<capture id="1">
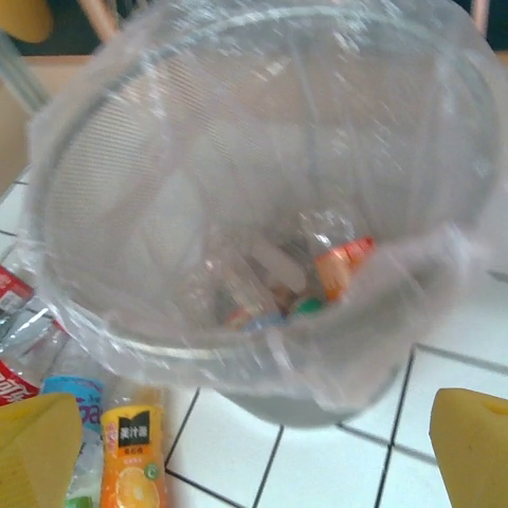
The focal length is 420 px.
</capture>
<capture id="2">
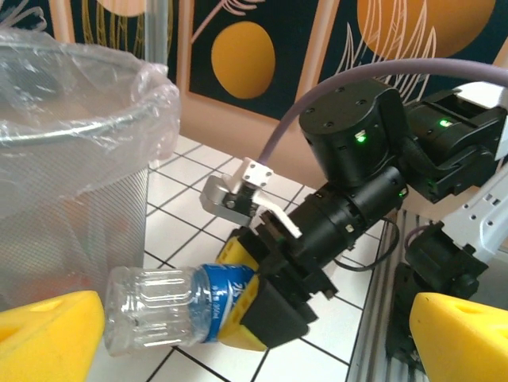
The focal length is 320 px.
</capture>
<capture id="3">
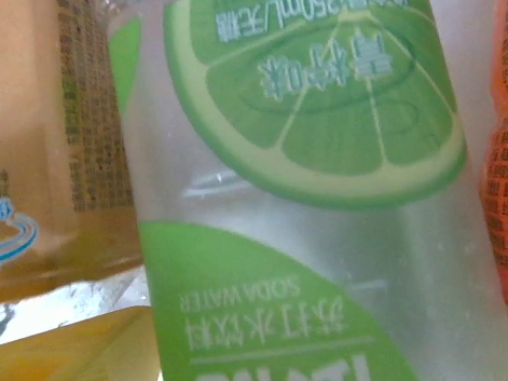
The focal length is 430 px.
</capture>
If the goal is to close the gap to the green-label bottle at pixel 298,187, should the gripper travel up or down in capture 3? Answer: up
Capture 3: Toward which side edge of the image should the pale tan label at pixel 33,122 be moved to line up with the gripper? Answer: right
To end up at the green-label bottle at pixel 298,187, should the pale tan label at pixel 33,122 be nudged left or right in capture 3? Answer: right
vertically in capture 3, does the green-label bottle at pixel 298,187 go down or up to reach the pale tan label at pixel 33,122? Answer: up
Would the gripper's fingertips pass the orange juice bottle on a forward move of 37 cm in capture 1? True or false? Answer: true
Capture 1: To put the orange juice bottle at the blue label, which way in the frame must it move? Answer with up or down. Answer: up
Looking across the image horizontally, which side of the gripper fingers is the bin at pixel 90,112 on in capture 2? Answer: left
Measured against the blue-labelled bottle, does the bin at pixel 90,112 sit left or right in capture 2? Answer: left
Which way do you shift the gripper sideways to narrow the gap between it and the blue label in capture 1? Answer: left
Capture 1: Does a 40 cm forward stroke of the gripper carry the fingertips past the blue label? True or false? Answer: true
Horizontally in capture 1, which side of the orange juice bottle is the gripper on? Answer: right
